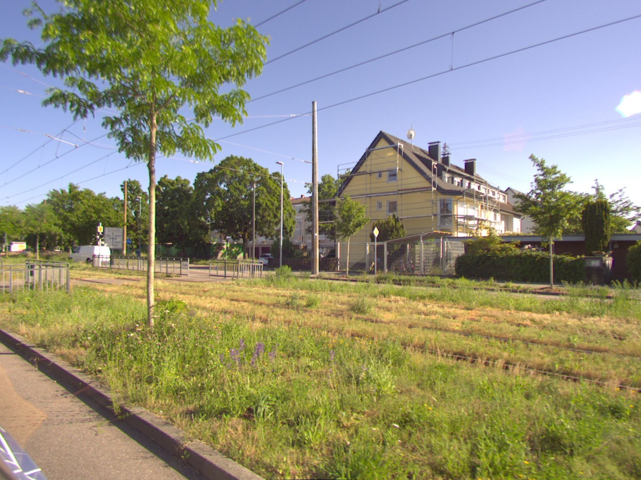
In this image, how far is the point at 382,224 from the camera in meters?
29.8

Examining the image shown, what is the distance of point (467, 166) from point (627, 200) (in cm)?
1703

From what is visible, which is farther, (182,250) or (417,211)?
(182,250)

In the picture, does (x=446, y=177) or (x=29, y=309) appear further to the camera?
(x=446, y=177)

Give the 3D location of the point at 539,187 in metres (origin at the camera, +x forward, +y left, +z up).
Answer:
(16.81, -9.18, 2.13)

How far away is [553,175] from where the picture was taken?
1664cm

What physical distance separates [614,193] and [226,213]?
3708 centimetres

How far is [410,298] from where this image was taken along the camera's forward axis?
36.8ft

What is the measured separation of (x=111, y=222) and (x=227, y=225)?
19415 millimetres

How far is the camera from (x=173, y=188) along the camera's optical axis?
4904cm

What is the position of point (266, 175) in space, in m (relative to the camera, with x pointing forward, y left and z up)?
(47.56, 6.46, 7.44)

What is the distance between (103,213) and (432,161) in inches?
1740

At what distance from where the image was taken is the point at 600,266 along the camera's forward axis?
18.7m

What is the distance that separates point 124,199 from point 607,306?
61.6 metres

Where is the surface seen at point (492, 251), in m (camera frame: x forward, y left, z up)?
(23.46, -10.06, -0.66)

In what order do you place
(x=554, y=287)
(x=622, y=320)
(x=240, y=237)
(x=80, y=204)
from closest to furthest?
(x=622, y=320), (x=554, y=287), (x=240, y=237), (x=80, y=204)

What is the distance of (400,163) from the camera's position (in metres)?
34.0

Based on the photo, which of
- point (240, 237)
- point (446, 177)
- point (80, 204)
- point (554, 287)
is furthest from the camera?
point (80, 204)

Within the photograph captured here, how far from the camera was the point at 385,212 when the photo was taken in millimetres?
34868

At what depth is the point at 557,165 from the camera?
16.8 metres

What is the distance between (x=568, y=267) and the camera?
19455mm

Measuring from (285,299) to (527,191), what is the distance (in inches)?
478

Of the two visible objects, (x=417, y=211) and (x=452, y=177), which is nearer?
(x=417, y=211)
